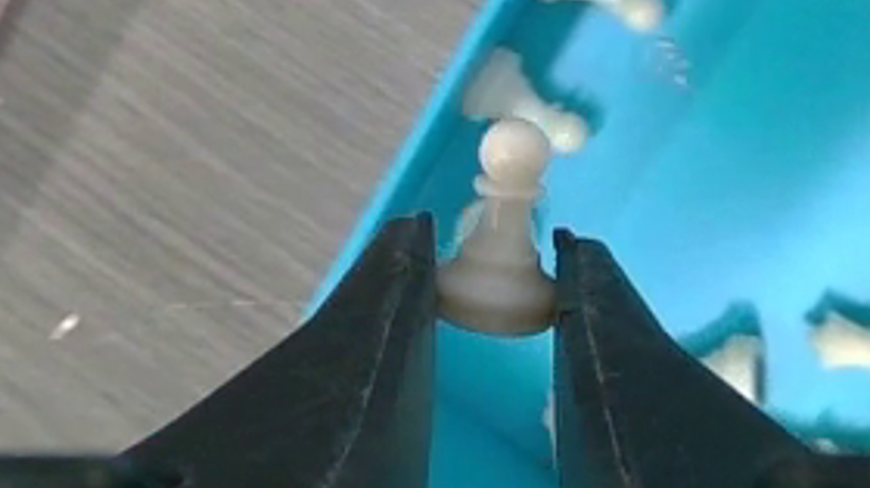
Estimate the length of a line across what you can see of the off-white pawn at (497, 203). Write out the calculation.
Real span ~ 2.4 cm
Opposite edges: (497, 125), (497, 334)
Span in the image = 334 - 125 = 209 px
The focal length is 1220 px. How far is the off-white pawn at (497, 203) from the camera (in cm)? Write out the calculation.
Depth = focal length * real span / span in the image = 1220 * 2.4 / 209 = 14.0 cm
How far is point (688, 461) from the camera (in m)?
0.078
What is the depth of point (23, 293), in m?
0.281
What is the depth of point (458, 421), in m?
0.255
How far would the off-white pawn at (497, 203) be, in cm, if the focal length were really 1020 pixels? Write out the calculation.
Depth = focal length * real span / span in the image = 1020 * 2.4 / 209 = 11.7 cm
